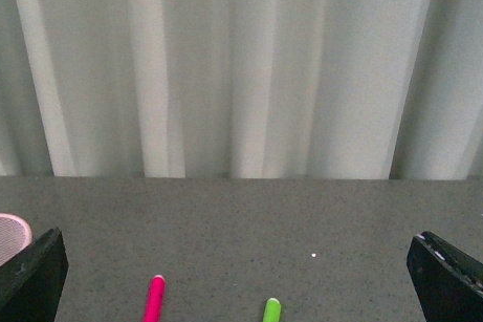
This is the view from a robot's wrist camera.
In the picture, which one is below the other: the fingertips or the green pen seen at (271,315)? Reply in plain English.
The green pen seen at (271,315) appears below the fingertips in the picture.

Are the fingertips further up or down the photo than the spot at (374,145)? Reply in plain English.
The fingertips are further down in the photo.

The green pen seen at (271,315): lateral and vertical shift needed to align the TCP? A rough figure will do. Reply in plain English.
In its own frame, the gripper should go toward the green pen seen at (271,315) by 7 cm right and 28 cm down.

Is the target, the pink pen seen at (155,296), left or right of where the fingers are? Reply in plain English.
The side of the gripper that the pink pen seen at (155,296) is on is the left.

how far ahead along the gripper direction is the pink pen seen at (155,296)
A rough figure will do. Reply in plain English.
The fingertips would draw level with the pink pen seen at (155,296) after a forward move of 22 cm.

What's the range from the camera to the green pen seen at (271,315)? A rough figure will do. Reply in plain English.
The green pen seen at (271,315) appears at a camera distance of 41 cm.

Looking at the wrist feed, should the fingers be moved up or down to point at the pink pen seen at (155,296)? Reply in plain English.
To line up on the pink pen seen at (155,296), the camera view shows the gripper should go down.

